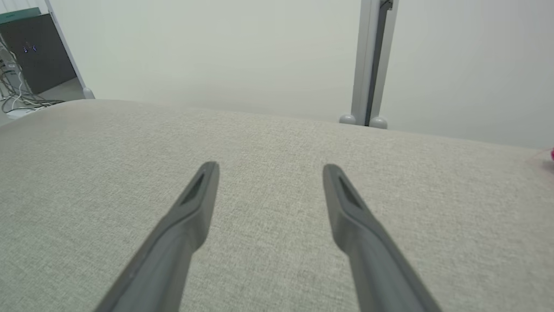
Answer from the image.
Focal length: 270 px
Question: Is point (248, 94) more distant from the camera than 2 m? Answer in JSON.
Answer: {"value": false}

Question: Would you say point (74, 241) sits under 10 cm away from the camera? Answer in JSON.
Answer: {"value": false}

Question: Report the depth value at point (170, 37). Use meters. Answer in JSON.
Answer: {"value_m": 0.71}

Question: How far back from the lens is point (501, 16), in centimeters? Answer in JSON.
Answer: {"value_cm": 43}

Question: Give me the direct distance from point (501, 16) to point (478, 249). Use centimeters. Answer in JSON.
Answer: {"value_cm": 46}

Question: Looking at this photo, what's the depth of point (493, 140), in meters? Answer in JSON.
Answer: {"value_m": 0.54}

